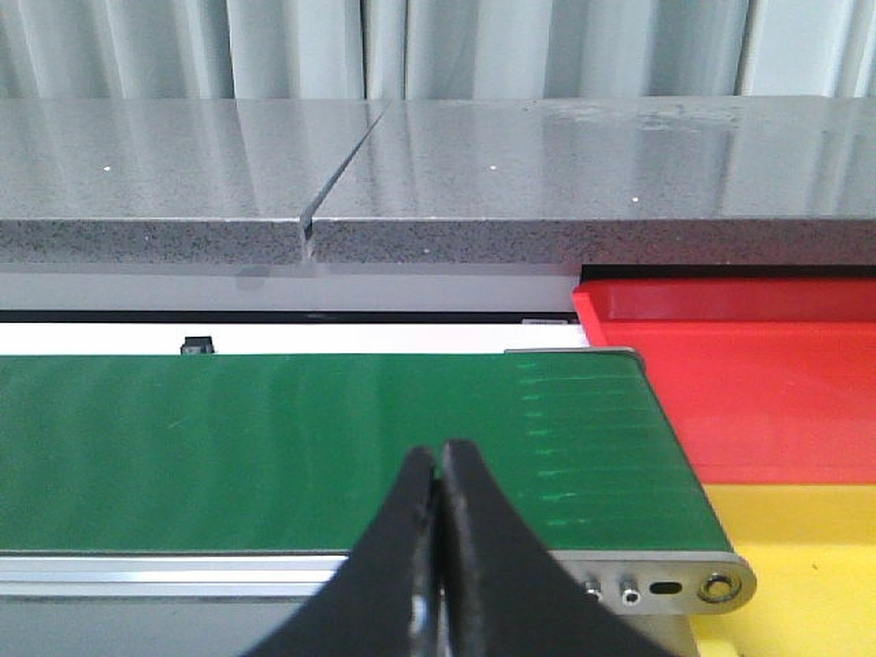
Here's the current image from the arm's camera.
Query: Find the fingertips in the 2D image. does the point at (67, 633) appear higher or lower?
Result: lower
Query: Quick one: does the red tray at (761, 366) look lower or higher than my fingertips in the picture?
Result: higher
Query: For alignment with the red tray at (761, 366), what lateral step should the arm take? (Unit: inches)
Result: right: 9.2 inches
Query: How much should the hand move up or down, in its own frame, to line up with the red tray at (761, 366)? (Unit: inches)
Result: down: 5.5 inches
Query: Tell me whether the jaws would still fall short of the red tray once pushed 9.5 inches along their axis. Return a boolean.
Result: true
